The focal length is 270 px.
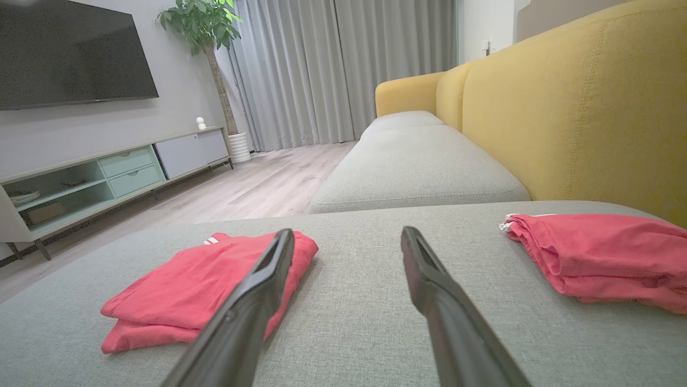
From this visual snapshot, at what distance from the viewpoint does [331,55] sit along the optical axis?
3.325m

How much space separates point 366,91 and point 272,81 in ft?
4.337

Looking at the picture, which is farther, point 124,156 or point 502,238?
point 124,156

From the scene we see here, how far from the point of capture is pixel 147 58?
2.400 meters

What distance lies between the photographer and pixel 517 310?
23.2 centimetres

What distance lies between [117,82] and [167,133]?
0.616m

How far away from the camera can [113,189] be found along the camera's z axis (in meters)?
1.816

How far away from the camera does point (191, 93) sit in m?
2.948

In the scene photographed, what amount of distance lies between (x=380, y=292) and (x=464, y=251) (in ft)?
0.398

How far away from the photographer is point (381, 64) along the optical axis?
324.7 centimetres

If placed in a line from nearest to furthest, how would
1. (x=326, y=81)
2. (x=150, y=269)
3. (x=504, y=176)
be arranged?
1. (x=150, y=269)
2. (x=504, y=176)
3. (x=326, y=81)

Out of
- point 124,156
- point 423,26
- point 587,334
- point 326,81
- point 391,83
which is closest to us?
point 587,334

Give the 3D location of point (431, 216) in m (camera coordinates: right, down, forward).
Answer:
(0.141, 0.003, 0.425)

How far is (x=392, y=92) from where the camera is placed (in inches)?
101.19

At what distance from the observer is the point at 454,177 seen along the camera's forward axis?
2.125ft

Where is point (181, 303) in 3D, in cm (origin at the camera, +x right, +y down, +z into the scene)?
(-17.0, 9.3, 27.4)

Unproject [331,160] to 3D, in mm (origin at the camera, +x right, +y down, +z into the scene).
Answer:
(-124, -544, 2663)

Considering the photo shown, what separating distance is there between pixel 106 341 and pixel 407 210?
1.426 feet

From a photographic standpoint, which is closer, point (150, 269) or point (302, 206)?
point (150, 269)

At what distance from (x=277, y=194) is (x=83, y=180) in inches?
50.39

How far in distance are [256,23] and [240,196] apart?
8.969 feet

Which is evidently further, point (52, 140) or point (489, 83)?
point (52, 140)

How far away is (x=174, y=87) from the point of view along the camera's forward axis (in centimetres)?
270.7
